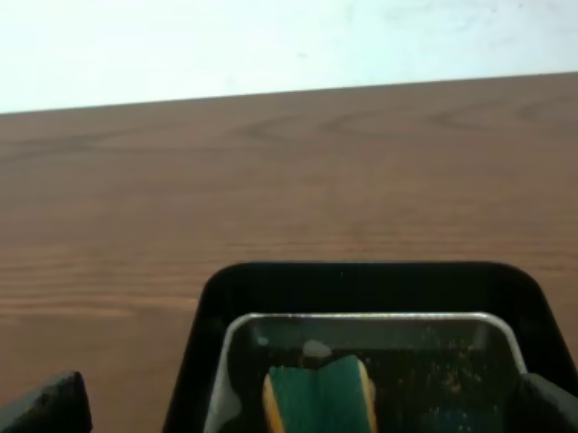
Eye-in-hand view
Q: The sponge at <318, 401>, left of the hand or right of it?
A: Right, no doubt.
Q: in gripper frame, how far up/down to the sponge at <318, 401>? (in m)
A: The up/down move of the end effector in its own frame that lines it up with the sponge at <318, 401> is 0.106 meters down.
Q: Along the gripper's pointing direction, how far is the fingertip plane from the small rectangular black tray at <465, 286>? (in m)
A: 0.176 meters more.
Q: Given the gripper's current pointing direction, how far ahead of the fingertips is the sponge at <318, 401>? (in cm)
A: Around 10.3 centimeters to go.
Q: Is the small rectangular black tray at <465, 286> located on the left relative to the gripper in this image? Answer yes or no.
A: No
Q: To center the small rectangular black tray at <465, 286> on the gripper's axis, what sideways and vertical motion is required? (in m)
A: It's 0.099 meters right and 0.089 meters down in the gripper's frame.
